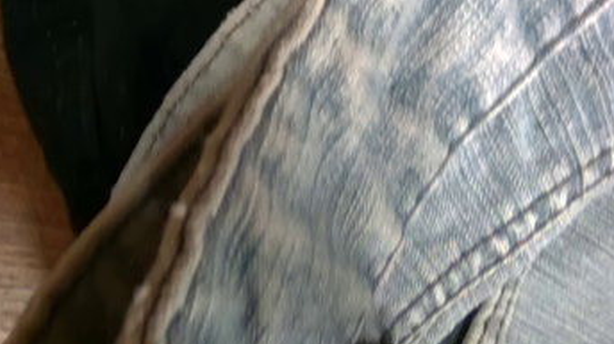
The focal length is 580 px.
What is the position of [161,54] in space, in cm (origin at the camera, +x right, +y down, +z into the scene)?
(-3.4, -2.8, 13.2)

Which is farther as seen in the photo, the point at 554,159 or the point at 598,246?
the point at 598,246

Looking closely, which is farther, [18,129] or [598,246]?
[598,246]

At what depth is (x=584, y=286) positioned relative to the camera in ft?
0.672

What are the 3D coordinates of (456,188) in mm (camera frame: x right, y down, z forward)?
(35, 4, 144)

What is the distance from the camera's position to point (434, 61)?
135 millimetres

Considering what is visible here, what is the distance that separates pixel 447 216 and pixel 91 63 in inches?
3.59

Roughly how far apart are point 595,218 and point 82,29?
0.169m

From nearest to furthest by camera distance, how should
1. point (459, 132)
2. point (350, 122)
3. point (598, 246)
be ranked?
1. point (350, 122)
2. point (459, 132)
3. point (598, 246)

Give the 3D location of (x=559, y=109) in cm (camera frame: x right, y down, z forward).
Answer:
(6.5, -1.6, 15.9)

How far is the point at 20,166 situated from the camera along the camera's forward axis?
13.4 centimetres

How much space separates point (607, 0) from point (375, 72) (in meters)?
0.076

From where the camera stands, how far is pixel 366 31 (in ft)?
0.401

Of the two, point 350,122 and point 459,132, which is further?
point 459,132

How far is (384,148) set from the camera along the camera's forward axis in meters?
0.128

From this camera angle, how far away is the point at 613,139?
0.561ft

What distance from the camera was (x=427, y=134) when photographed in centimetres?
13.7

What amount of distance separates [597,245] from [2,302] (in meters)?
0.184

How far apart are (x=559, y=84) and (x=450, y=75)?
0.123 ft

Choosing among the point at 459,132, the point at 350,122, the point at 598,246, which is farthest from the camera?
the point at 598,246

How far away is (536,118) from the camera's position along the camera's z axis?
156 millimetres

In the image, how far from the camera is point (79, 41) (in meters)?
0.126
